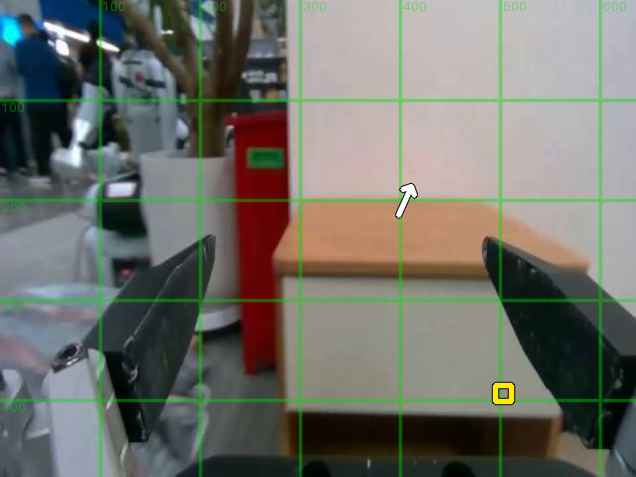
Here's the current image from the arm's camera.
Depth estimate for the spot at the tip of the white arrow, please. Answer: 60.7 centimetres.
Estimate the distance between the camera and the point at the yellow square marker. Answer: 35.3 centimetres.
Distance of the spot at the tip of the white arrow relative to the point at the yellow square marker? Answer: 32.5 centimetres.
